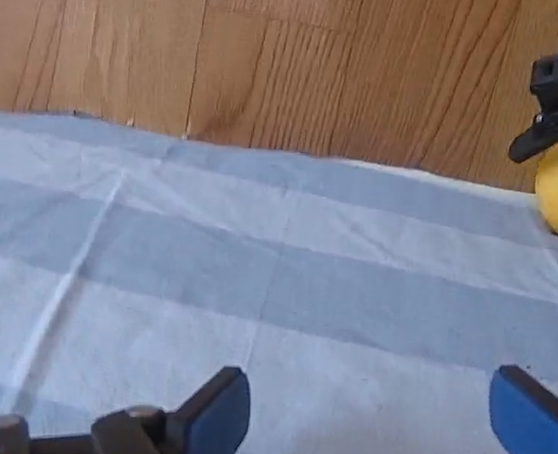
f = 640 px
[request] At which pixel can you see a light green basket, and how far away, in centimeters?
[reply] The camera can't see the light green basket from here.
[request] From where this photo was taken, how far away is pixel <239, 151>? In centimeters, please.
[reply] about 36.7cm
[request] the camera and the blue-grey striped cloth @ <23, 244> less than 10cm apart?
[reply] no
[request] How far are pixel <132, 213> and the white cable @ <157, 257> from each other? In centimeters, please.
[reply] I don't see any white cable in this image.
